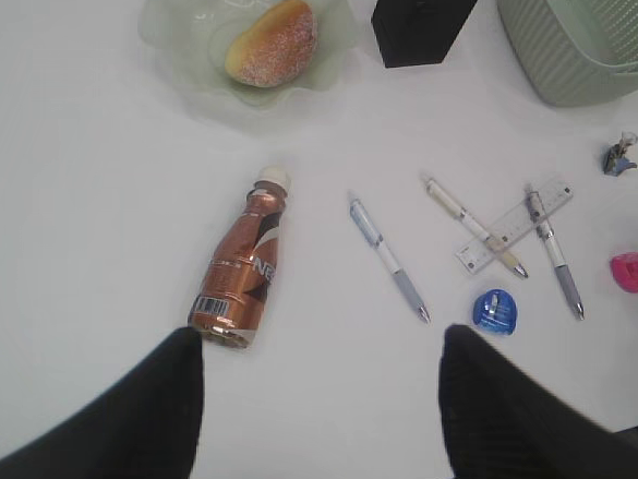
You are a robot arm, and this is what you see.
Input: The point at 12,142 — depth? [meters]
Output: I'd say 0.511 meters.
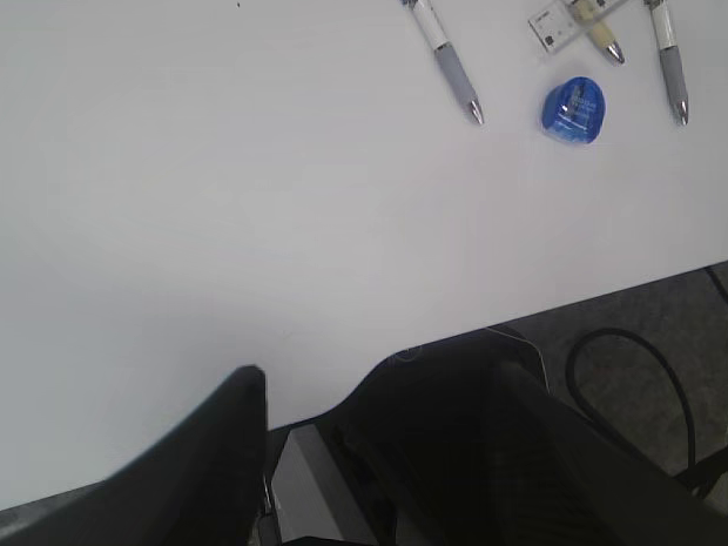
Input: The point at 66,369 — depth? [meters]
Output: I'd say 0.320 meters.
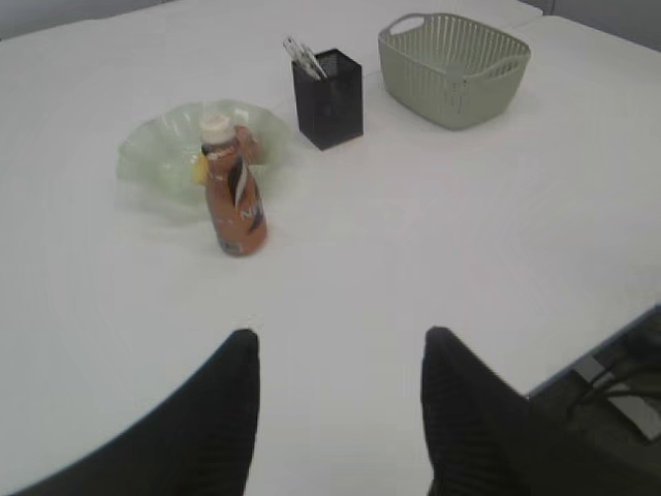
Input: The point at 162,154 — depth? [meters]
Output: I'd say 0.703 meters.
